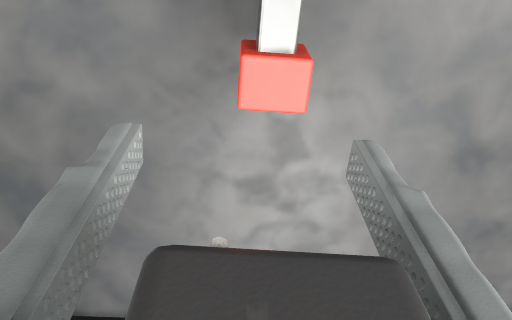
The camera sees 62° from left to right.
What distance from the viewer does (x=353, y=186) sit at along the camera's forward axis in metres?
0.161

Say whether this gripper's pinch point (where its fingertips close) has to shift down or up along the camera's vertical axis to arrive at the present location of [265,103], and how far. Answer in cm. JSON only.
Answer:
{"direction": "up", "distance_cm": 2.5}

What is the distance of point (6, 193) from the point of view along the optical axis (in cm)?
32.2

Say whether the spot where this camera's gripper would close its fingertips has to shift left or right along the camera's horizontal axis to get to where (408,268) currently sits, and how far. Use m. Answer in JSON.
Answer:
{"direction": "right", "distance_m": 0.042}

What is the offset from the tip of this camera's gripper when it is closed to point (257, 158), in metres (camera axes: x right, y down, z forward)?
(0.004, 0.003, 0.146)

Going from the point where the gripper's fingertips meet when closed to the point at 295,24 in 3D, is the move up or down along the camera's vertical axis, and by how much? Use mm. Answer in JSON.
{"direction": "up", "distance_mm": 62}

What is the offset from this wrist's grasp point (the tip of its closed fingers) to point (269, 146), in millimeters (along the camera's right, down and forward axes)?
(13, -6, 141)

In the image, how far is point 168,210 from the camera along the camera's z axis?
333 mm

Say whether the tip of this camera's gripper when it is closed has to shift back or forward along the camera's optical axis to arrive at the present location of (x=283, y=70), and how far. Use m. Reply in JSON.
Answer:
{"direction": "forward", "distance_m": 0.041}

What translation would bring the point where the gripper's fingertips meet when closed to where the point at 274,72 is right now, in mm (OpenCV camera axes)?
(12, -39, 41)

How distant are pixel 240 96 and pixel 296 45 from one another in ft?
0.123

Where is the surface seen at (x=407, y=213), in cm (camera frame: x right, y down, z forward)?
(4.3, 1.5, 12.0)

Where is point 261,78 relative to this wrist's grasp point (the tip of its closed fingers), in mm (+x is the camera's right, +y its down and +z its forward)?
(6, -37, 43)

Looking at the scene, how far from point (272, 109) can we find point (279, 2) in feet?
0.169

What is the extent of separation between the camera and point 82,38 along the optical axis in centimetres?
27.1

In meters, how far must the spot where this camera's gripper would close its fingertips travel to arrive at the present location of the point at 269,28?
0.073

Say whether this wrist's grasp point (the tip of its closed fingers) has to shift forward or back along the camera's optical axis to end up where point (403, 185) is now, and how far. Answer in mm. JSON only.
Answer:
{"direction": "back", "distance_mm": 33}

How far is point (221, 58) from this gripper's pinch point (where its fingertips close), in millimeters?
129

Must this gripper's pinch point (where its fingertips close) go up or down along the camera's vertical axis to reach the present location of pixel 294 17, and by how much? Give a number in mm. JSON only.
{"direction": "up", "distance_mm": 65}

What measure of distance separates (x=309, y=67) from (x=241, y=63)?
0.109 ft
